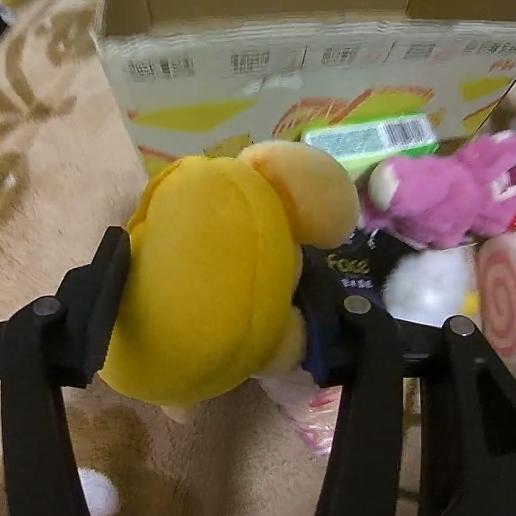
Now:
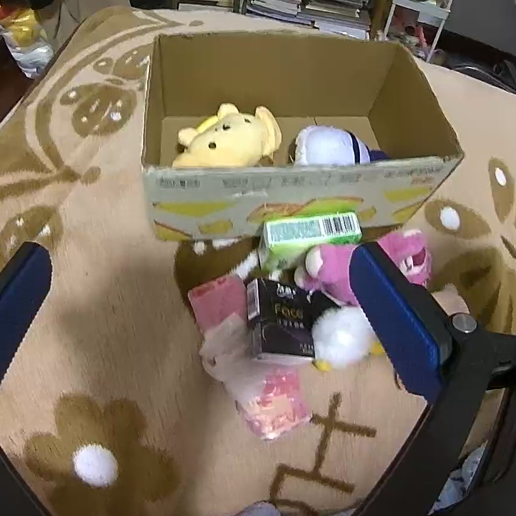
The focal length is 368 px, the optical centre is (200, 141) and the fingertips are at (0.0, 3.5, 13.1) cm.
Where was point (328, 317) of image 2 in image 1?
[405, 268]
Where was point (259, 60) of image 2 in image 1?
out of view
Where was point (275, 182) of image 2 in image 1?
[312, 58]
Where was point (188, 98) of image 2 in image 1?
out of view
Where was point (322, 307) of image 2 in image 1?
[396, 254]
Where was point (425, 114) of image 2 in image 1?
out of view
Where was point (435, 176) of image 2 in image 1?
out of view
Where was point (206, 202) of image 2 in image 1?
[208, 103]
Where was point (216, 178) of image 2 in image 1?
[219, 52]
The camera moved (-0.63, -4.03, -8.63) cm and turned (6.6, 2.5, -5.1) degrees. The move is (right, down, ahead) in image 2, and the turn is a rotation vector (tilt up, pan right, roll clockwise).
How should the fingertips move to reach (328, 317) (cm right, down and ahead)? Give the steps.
In image 1: (405, 268)
Lens distortion: too large to triangulate
Depth ≈ 23.2 cm
Right of the camera ≈ 9.2 cm
Down from the camera ≈ 12.7 cm
Offset = (right, down, depth) − fingertips = (9.2, 12.7, 23.2) − (0.0, 3.5, 13.1) = (9.2, 9.2, 10.1) cm
Between the fingers? no
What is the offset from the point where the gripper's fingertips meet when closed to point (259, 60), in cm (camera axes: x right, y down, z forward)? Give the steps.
In image 1: out of view, so can't triangulate
Depth ≈ 33.3 cm
Right of the camera ≈ 5.4 cm
Down from the camera ≈ -7.5 cm
Offset = (right, down, depth) − fingertips = (5.4, -7.5, 33.3) − (0.0, 3.5, 13.1) = (5.4, -11.0, 20.2) cm
Between the fingers? no
